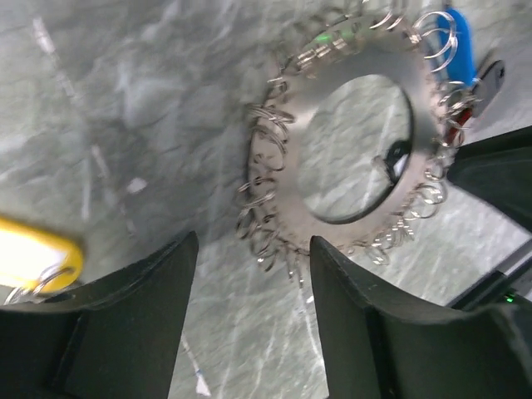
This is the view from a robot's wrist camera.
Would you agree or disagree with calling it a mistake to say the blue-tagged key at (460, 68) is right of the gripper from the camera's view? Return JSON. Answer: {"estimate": "disagree"}
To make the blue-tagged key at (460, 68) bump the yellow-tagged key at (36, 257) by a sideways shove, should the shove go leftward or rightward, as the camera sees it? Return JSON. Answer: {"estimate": "leftward"}
